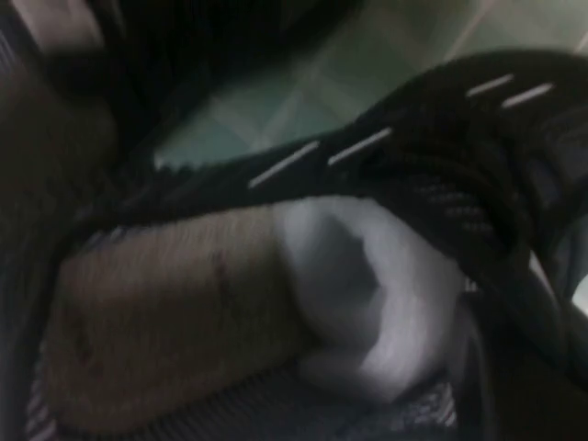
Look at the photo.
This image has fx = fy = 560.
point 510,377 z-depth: 78 millimetres
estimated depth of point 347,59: 268 millimetres
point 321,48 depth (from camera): 267 millimetres
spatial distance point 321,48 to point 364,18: 24 millimetres
